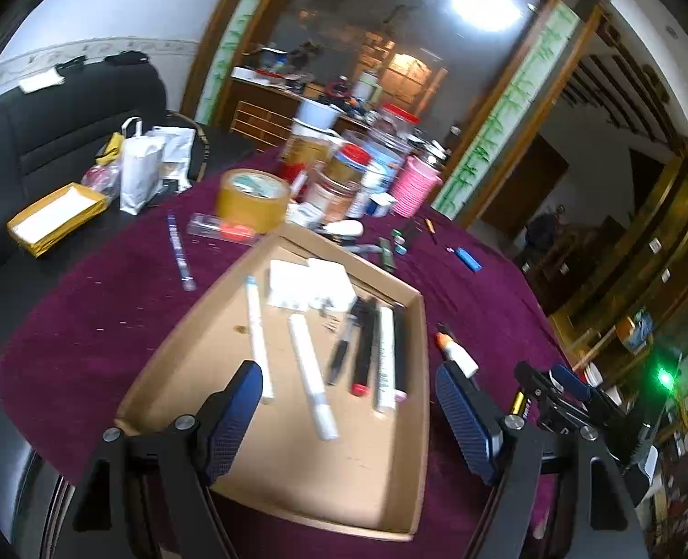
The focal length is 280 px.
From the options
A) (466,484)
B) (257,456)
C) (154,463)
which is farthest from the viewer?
(466,484)

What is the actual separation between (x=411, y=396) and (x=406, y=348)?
0.239 feet

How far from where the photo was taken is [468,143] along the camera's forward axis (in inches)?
46.18

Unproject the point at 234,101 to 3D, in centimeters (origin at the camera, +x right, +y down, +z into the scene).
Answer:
(-56.5, -91.7, 116.2)

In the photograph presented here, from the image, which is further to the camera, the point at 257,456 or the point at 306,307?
the point at 306,307

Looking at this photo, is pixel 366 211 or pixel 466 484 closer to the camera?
pixel 466 484

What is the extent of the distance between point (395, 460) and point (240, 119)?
152.5 centimetres

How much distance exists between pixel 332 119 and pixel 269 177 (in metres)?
0.18

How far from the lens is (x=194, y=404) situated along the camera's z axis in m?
0.17

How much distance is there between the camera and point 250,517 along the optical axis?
0.13m

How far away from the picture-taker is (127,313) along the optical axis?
0.658ft

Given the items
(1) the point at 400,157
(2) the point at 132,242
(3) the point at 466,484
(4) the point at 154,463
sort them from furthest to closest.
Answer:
(1) the point at 400,157 → (2) the point at 132,242 → (3) the point at 466,484 → (4) the point at 154,463

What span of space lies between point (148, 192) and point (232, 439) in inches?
37.79

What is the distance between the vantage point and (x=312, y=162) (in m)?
0.44

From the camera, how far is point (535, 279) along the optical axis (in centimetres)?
289.7

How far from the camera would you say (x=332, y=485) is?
0.17m

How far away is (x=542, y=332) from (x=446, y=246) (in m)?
0.34

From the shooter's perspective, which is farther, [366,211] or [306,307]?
[366,211]

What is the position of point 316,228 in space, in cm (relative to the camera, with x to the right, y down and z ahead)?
(-4.3, -7.9, 42.9)

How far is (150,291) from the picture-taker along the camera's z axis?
0.754ft

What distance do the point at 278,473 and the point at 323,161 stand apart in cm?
44.2

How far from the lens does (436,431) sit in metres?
0.26

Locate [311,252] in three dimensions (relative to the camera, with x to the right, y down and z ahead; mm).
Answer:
(-43, -36, 368)
